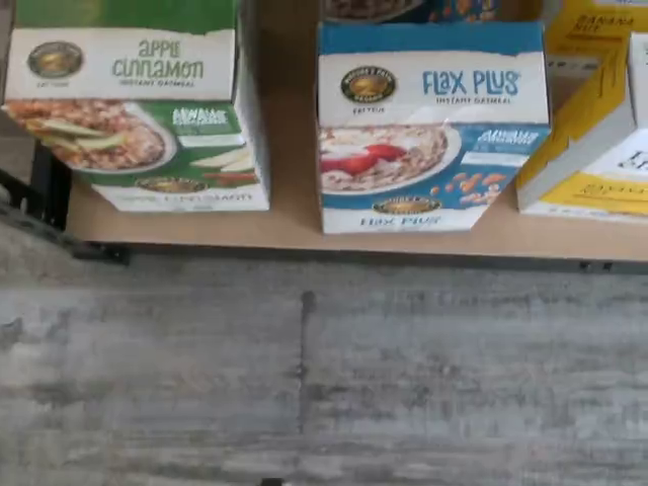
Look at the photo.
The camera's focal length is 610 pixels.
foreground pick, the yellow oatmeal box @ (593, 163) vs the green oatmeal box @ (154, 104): green oatmeal box
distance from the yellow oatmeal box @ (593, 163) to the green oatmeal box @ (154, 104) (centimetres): 27
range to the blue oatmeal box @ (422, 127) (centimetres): 33
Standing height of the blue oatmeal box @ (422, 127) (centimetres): 21
